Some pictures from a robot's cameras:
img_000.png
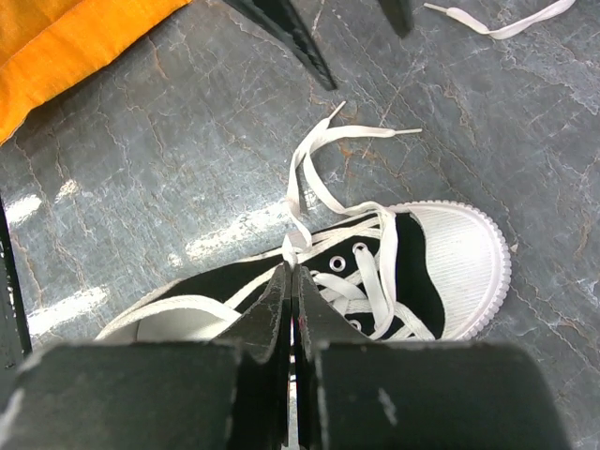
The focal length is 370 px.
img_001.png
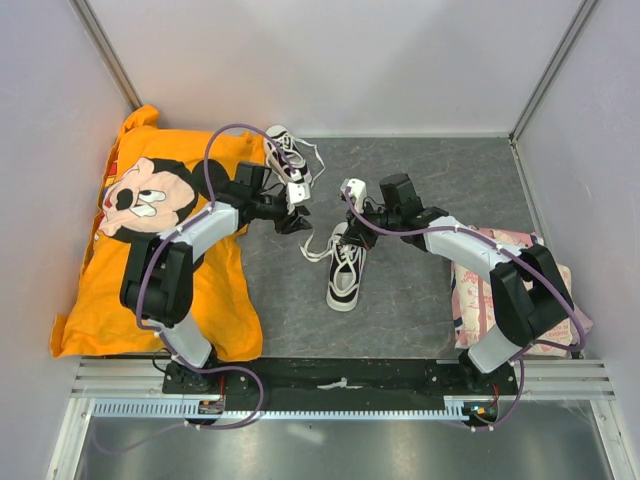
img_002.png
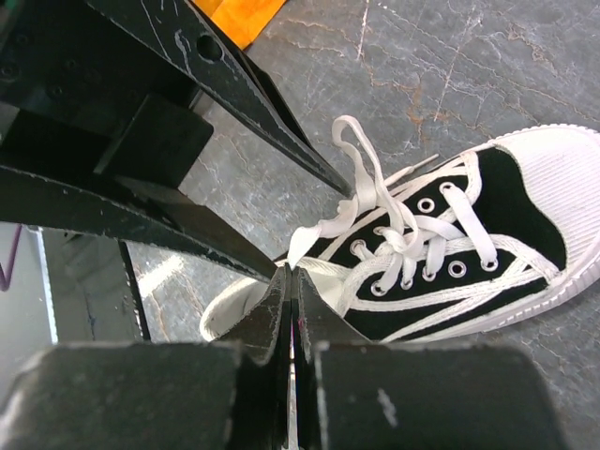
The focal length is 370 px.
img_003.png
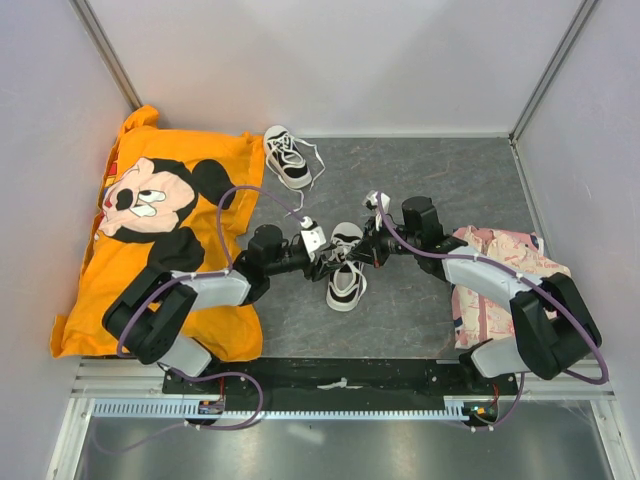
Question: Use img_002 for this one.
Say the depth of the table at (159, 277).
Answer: Approximately 35.1cm

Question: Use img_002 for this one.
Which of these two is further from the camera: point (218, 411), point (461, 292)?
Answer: Point (461, 292)

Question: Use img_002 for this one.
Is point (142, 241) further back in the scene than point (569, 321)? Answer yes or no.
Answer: No

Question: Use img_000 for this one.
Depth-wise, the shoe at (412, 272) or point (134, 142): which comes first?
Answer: The shoe at (412, 272)

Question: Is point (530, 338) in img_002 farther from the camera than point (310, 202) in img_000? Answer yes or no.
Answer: No

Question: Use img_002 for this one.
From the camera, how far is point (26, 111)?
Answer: Approximately 12.4cm

